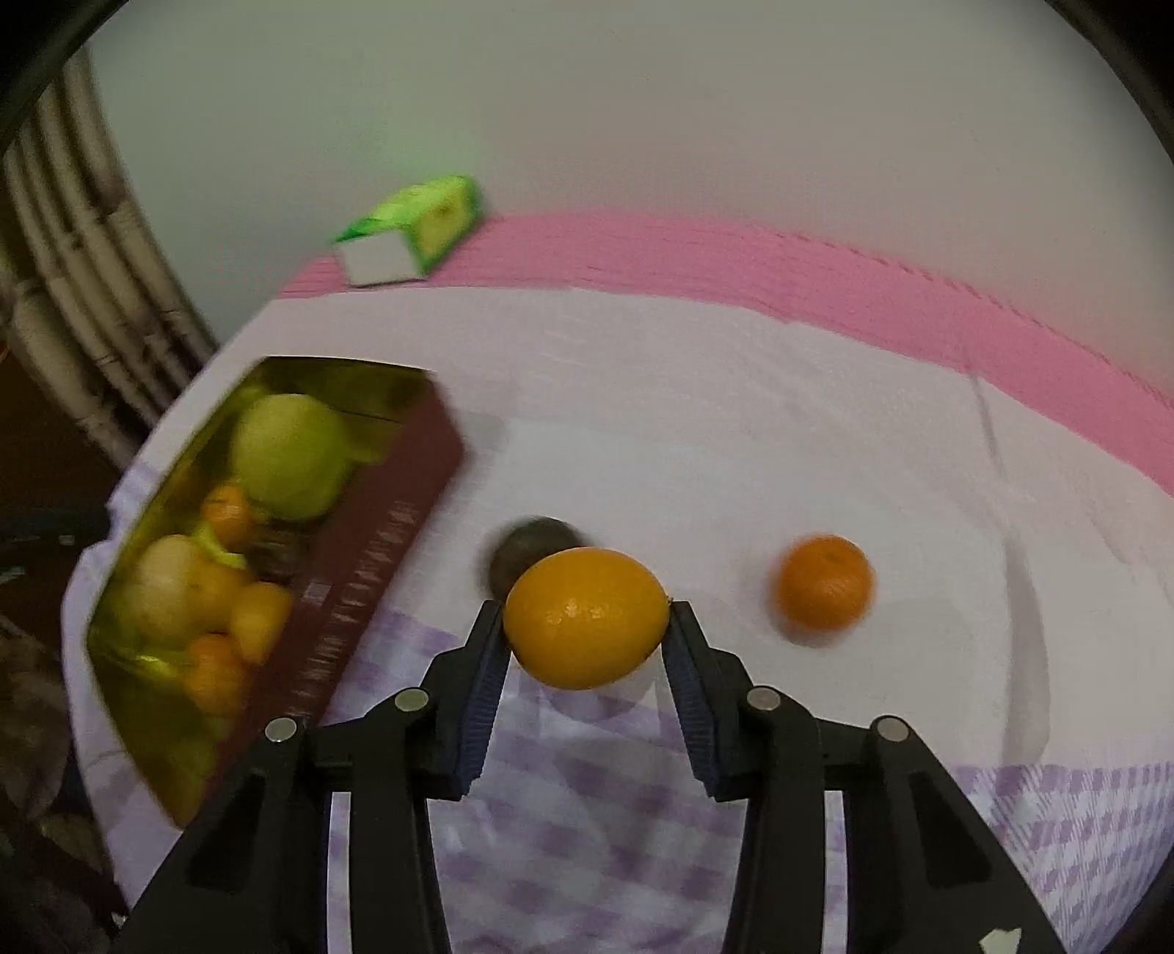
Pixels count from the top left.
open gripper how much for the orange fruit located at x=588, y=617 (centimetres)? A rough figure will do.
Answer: Approximately 4 centimetres.
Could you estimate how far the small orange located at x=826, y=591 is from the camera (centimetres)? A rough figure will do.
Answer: Approximately 14 centimetres.
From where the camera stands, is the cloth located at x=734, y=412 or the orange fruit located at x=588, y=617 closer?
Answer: The orange fruit.
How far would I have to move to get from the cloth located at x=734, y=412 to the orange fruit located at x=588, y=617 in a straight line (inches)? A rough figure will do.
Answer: Approximately 6 inches.
